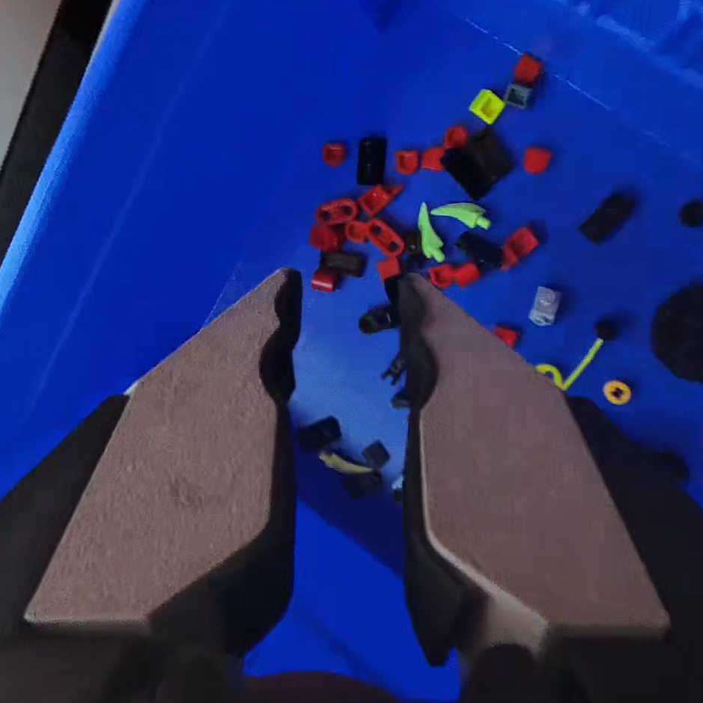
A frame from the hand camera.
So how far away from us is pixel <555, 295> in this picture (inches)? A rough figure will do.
8 inches.
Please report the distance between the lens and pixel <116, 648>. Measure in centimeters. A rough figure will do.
6 centimeters.
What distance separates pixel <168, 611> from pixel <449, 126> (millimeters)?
179 millimeters.
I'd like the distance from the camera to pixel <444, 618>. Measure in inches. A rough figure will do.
3 inches.
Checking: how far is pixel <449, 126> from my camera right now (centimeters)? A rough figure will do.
20 centimeters.
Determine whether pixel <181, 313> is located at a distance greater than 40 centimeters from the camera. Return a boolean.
False
